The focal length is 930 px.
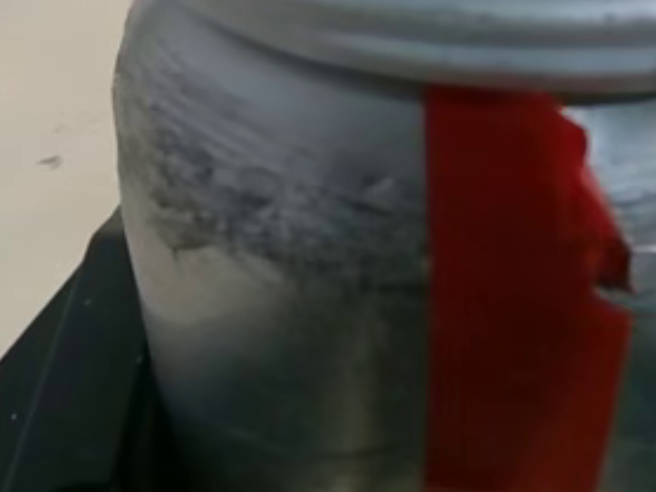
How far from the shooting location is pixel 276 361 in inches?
2.28

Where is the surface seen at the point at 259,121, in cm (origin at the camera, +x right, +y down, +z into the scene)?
(-0.4, -0.7, 5.4)

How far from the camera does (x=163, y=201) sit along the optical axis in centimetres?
5.9

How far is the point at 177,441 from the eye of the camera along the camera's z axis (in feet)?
0.220

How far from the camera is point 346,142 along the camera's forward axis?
0.174 ft

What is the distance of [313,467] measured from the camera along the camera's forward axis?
6.0cm

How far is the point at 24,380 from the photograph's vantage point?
0.066m

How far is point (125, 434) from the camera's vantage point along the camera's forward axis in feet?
0.205

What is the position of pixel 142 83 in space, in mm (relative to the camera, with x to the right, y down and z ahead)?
(-12, -11, 59)

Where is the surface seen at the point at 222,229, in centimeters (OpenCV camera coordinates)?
(-0.6, -0.1, 5.7)

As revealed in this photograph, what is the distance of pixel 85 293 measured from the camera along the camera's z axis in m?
0.073

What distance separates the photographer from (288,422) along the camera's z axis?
5.9 centimetres
